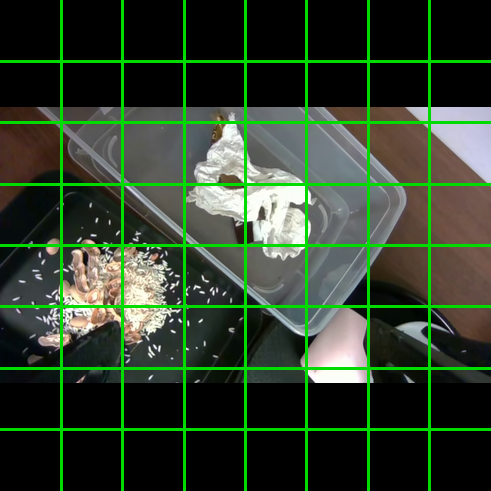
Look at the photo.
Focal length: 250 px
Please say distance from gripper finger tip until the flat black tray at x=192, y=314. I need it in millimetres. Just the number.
212
